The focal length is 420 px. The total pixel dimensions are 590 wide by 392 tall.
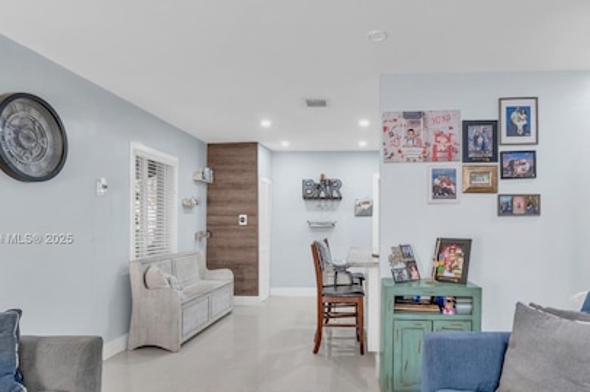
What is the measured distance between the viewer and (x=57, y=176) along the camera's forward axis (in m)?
3.70

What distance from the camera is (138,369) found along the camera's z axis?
12.6 ft

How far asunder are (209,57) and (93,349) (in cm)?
219

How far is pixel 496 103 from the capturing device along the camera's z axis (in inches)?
131

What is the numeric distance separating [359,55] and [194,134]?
3643 millimetres

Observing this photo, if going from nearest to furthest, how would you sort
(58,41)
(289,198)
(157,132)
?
1. (58,41)
2. (157,132)
3. (289,198)

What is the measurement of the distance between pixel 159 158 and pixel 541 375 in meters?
4.80

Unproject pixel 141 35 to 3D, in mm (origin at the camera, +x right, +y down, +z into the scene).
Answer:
(-988, -1047, 3086)

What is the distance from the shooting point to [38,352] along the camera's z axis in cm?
218

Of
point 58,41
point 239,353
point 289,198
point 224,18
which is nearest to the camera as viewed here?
point 224,18

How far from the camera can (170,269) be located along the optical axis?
16.9 feet

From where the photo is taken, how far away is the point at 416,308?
2.94 m

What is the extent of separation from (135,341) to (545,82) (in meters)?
4.55

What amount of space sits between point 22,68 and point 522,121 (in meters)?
3.77

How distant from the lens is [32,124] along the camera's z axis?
3463mm

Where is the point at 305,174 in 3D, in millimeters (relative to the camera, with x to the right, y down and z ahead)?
(234, -346, 7466)

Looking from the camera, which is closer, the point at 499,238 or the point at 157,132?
the point at 499,238

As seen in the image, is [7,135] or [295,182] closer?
[7,135]

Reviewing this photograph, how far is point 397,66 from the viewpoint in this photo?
11.0 feet

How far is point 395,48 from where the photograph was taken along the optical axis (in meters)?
3.03

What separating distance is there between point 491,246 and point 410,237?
664mm

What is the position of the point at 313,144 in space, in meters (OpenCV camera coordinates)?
(0.33, -0.79, 6.76)

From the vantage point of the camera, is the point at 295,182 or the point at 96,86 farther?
the point at 295,182
